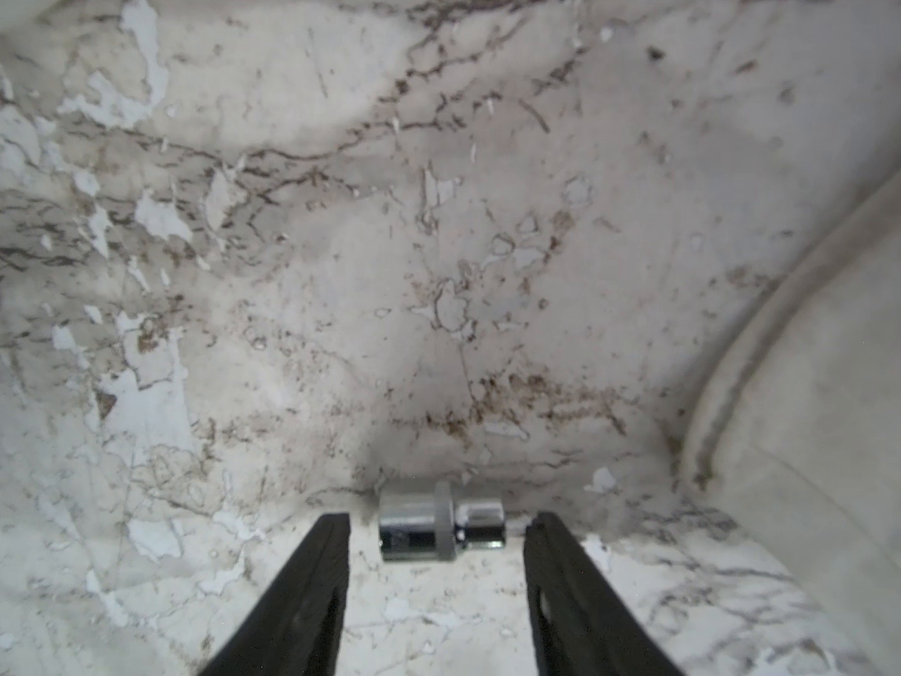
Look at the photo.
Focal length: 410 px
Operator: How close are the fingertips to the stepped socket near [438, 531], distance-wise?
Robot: Something like 0.5 cm.
